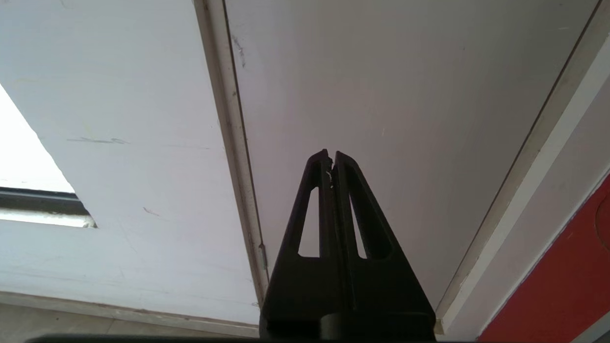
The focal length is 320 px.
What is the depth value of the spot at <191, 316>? It's 1.126 m away.
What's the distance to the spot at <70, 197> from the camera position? The camera is 0.880 m from the spot at <70, 197>.
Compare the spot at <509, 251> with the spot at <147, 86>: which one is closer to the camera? The spot at <147, 86>, it seems.
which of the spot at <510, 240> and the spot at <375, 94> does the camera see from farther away The spot at <510, 240> is further.
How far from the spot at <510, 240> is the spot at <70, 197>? Close to 1.100 m.
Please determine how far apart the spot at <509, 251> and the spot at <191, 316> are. About 1.011 m apart.
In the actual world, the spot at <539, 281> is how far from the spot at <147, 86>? My estimate is 0.845 m.
